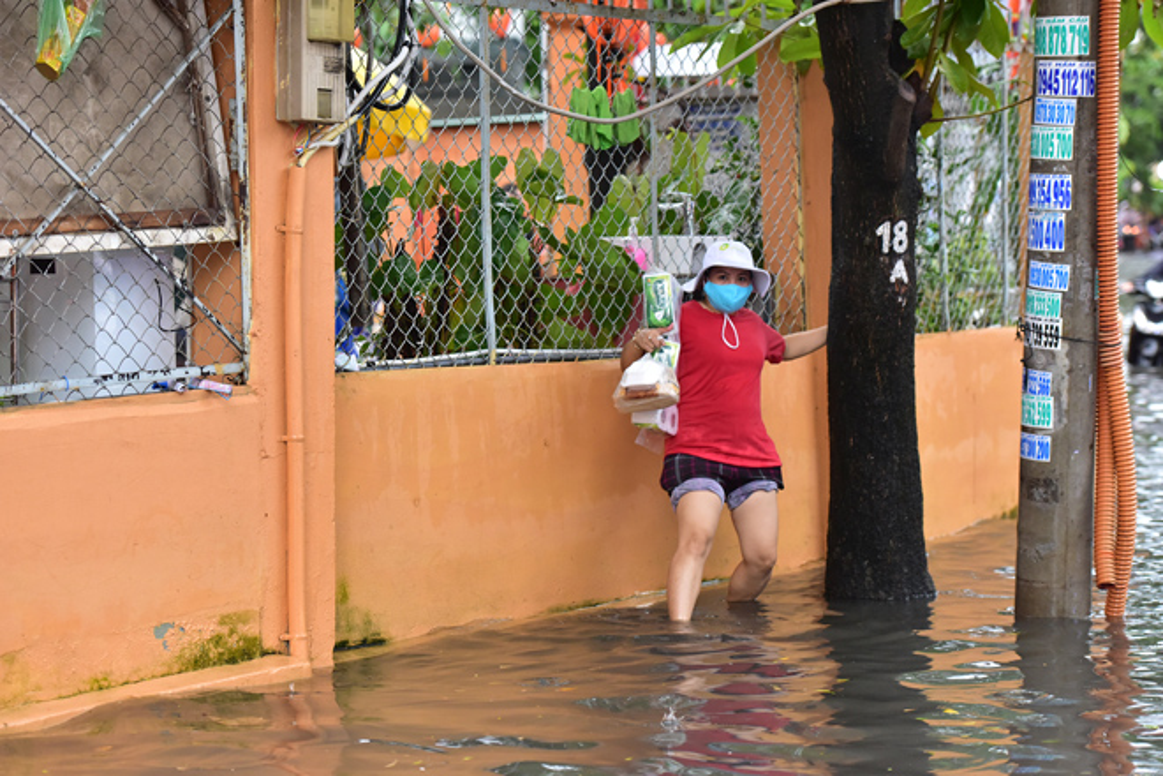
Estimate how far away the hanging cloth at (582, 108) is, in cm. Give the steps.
Opposite edges: (583, 86), (578, 143)
Real size ≈ 25.8 cm
Size in pixels = sqrt((583 - 578)^2 + (143 - 86)^2) = 57 px
Focal length ≈ 2900 px
Depth = focal length * real size / size in pixels = 2900 * 25.8 / 57 = 1312.6 cm
